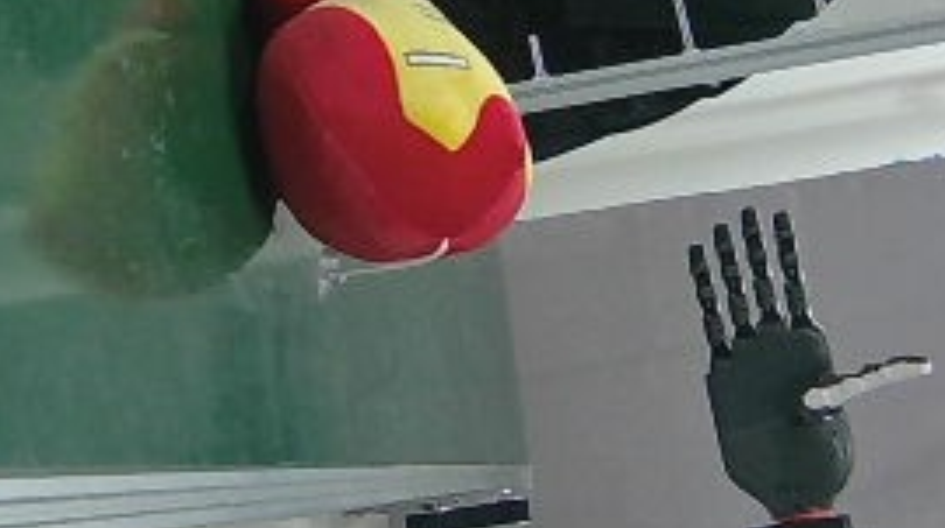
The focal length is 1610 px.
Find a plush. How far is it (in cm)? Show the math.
Location: (397, 152)
Edges: (270, 162), (432, 7)
Size in pixels = sqrt((432 - 270)**2 + (162 - 7)**2) = 224 px
Actual size ~ 10.1 cm
Distance = focal length * actual size / size in pixels = 1610 * 10.1 / 224 = 72.6 cm
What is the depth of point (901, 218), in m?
1.734
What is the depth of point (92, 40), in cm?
52.6
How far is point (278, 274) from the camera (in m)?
0.716
